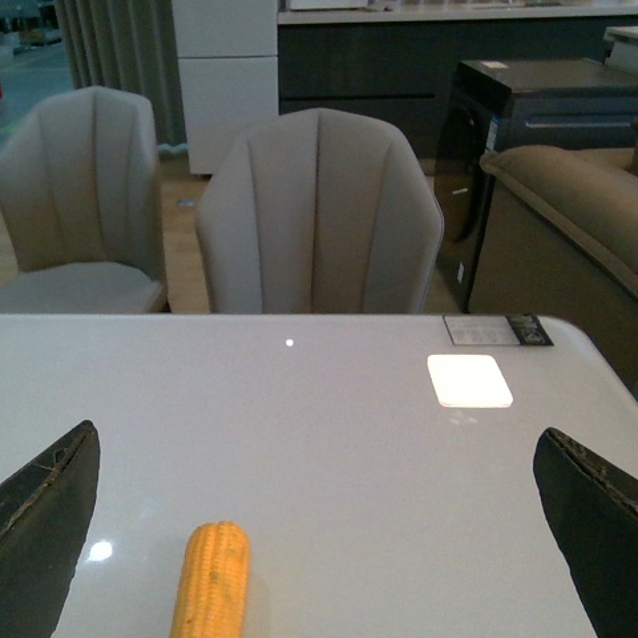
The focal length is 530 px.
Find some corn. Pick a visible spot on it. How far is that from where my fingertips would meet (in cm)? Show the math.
Where the fingertips would meet: at (314, 444), depth ≈ 10.0 cm
Corn: at (212, 581), depth ≈ 37.1 cm
Ahead = object depth − fingertip depth = 37.1 − 10.0 = 27.1 cm
Right of the fingertips ≈ -5.1 cm
Down from the fingertips ≈ 15.8 cm
Distance = √(ahead² + right² + down²) = √(27.1² + (-5.1)² + 15.8²) = 31.8 cm
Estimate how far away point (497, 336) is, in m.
0.744
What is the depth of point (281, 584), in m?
0.421
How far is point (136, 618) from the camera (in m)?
0.391
